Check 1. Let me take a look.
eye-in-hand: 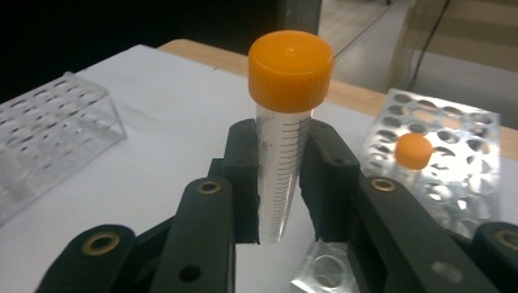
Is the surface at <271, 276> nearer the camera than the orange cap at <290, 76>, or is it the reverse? The orange cap at <290, 76>.
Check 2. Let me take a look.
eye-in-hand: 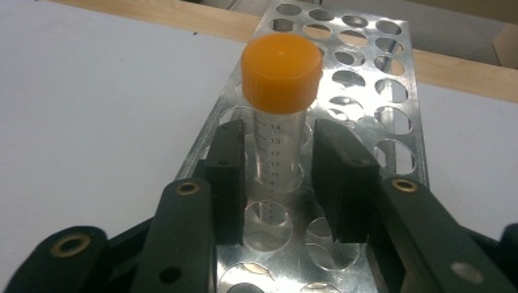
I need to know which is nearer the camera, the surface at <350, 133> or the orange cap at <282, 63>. The orange cap at <282, 63>.
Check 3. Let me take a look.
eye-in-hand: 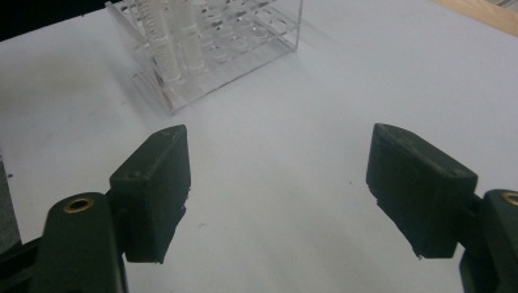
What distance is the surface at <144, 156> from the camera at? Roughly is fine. Approx. 79 millimeters.
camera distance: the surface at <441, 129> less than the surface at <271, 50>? Yes.
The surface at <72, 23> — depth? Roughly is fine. Approx. 348 millimeters.
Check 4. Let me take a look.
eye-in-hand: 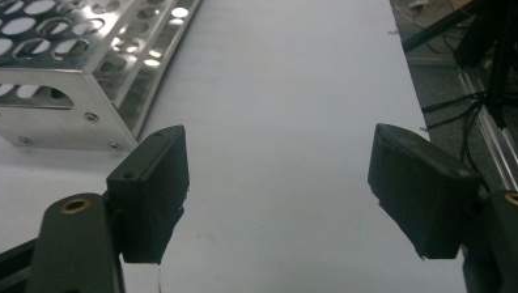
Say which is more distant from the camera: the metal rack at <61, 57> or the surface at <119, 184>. The metal rack at <61, 57>.
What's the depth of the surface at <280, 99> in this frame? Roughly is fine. Approx. 228 millimeters.
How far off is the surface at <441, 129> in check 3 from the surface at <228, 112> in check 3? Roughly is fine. Approx. 185 millimeters.
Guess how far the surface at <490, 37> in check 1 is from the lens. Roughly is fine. Approx. 1130 millimeters.
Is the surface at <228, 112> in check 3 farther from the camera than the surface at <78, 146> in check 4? Yes.
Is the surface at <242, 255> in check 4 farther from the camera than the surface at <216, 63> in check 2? No.
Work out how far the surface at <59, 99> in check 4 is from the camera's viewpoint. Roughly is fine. Approx. 169 millimeters.
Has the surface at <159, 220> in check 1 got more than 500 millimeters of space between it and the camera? No.
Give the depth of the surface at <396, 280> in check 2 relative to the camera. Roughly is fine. Approx. 67 millimeters.
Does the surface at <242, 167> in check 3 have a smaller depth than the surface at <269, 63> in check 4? Yes.
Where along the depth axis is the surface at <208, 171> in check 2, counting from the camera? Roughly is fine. Approx. 74 millimeters.
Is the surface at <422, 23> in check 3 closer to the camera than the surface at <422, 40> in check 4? Yes.
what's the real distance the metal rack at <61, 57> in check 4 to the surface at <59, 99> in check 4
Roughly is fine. Approx. 29 millimeters.
